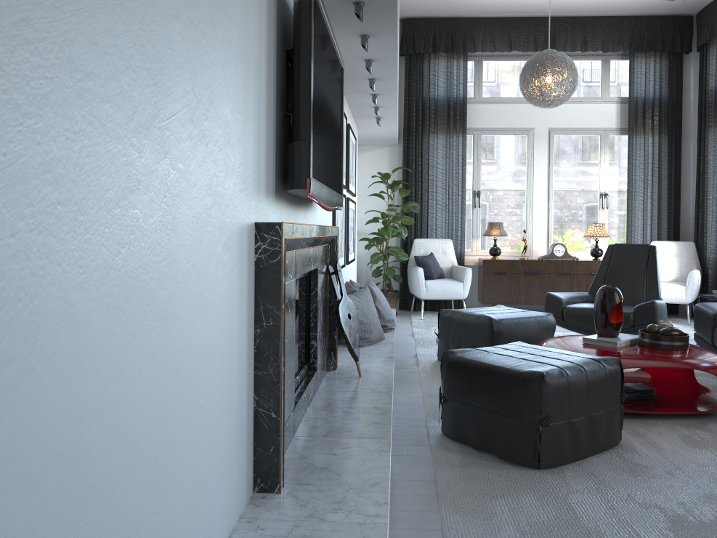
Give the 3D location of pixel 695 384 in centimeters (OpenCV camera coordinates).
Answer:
(189, 65, 364)

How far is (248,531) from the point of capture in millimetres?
1619

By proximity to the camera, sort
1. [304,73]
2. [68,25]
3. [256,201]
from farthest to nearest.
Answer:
[304,73] > [256,201] > [68,25]

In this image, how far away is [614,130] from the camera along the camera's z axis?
7176mm

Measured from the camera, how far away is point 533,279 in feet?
22.4

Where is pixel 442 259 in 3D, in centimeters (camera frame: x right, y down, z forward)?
(93, -10, 708)

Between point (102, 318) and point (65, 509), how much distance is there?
241 millimetres

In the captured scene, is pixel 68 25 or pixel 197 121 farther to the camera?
pixel 197 121

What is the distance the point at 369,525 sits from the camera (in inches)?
65.1

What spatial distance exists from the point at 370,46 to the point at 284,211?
154 centimetres

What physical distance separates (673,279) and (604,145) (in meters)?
1.65

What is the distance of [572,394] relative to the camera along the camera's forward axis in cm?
250

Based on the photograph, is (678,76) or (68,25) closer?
(68,25)

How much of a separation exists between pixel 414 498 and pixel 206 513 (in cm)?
98

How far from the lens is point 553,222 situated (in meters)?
7.29

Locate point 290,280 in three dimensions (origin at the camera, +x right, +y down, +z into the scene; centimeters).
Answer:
(-24, 4, 223)

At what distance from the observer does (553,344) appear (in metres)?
3.57

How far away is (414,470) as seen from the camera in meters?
2.46

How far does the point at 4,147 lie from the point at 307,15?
154cm

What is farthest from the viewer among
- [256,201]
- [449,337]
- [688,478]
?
[449,337]

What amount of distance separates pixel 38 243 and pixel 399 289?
22.2 feet

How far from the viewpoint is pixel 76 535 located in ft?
2.73
